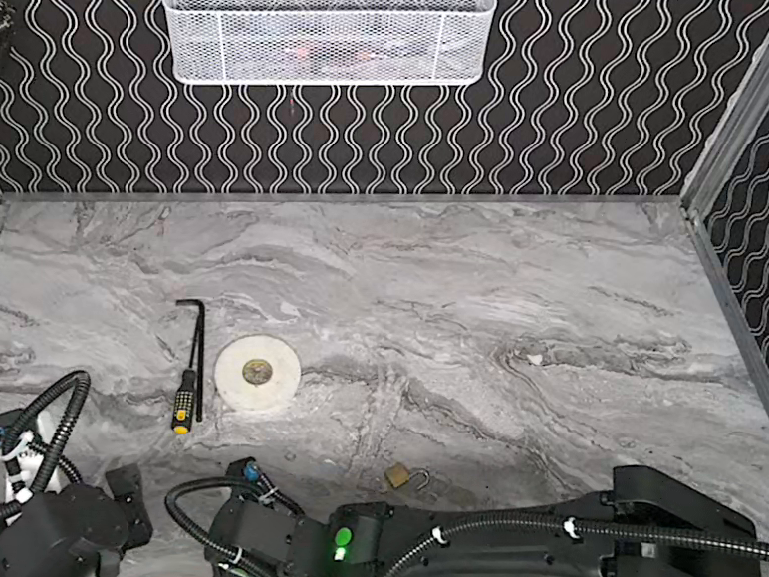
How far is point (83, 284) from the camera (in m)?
1.116
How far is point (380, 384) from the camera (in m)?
1.010
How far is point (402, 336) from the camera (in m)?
1.059
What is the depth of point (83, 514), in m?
0.505
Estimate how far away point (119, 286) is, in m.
1.113
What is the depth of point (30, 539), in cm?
48.5
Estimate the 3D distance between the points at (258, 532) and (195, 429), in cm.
37.2
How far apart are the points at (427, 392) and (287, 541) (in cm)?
43.0
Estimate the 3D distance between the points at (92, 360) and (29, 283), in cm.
19.0
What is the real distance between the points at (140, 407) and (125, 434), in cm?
4.3
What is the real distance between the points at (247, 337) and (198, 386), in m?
0.100
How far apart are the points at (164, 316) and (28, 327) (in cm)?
19.4
